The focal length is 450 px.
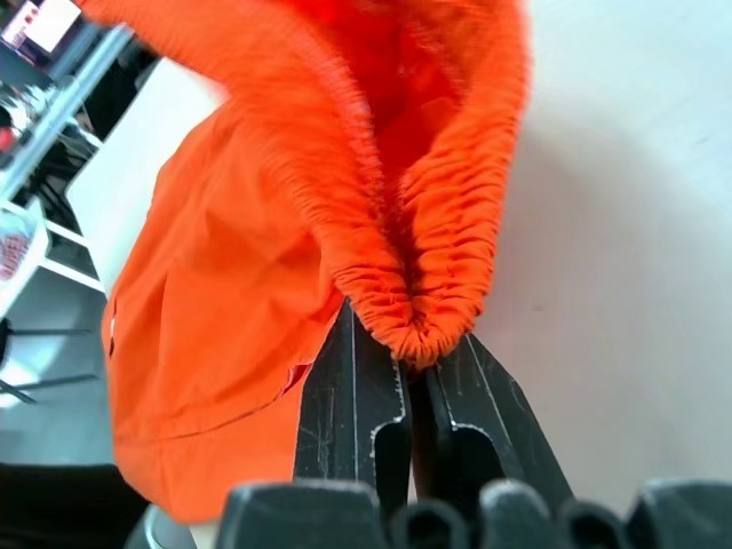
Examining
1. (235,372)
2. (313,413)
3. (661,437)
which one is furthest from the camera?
(235,372)

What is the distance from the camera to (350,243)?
69 millimetres

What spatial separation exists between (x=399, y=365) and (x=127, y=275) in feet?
0.945

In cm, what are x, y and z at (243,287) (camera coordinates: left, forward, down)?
(5.7, 22.1, 0.7)

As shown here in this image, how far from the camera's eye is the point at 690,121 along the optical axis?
6.33 inches

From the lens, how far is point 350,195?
74 mm

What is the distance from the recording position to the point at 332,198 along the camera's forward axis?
0.240 ft

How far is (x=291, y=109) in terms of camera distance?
0.083 metres

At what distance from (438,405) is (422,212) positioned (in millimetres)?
30

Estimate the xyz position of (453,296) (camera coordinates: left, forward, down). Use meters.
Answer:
(-0.014, 0.066, 0.003)

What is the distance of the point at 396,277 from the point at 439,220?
0.46 inches

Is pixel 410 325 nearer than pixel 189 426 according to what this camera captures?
Yes

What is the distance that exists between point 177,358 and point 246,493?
0.182 meters

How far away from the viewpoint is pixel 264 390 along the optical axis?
19.3 centimetres

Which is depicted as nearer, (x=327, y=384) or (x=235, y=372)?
(x=327, y=384)

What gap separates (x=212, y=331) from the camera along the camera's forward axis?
0.213 meters

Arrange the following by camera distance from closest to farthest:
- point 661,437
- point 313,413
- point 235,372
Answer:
point 313,413 → point 661,437 → point 235,372

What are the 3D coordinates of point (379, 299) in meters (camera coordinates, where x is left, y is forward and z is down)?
(-0.003, 0.066, 0.004)

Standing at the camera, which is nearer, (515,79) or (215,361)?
(515,79)

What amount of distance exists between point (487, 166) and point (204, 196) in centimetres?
22.6

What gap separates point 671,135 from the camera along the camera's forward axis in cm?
16.3

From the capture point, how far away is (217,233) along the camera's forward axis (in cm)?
24.3
